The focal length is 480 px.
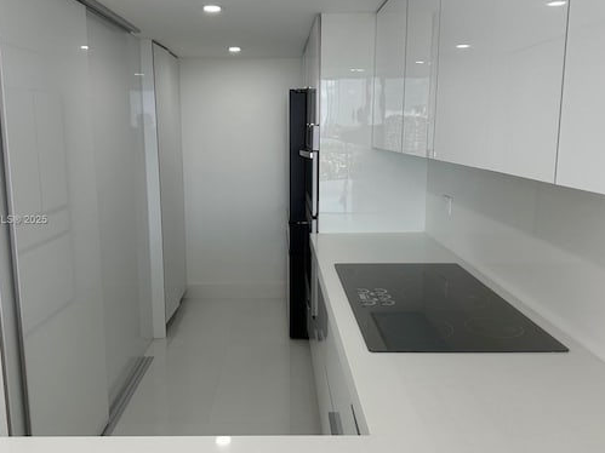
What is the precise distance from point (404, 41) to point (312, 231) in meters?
1.32

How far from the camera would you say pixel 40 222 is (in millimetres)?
1936

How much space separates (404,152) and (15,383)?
6.05 ft

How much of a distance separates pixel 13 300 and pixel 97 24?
166 cm

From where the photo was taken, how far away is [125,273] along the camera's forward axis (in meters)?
3.19

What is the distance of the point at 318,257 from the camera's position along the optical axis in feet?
8.06

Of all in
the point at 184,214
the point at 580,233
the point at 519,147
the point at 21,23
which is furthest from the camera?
the point at 184,214

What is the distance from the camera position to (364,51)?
2.79 metres

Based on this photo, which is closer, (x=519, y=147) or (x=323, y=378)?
(x=519, y=147)

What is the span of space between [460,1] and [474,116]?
1.24 feet

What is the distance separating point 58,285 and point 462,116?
5.88 feet

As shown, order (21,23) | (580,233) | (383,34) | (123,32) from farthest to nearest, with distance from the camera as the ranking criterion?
(123,32), (383,34), (21,23), (580,233)

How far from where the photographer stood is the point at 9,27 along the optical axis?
1.70 m

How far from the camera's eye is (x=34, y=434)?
1.90 metres

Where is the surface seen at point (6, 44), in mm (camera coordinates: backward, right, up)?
(-1688, -1072, 662)

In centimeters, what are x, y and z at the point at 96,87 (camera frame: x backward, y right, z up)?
(-264, -116, 78)

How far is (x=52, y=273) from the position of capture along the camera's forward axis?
2.05 metres

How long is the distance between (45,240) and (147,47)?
6.85ft

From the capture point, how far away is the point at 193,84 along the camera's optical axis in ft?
15.2

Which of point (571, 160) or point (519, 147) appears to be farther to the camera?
point (519, 147)

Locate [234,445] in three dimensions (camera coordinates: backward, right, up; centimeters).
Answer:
(-93, -13, -42)

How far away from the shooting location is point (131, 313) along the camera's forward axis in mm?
3353

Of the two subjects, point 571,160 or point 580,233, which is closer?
point 571,160
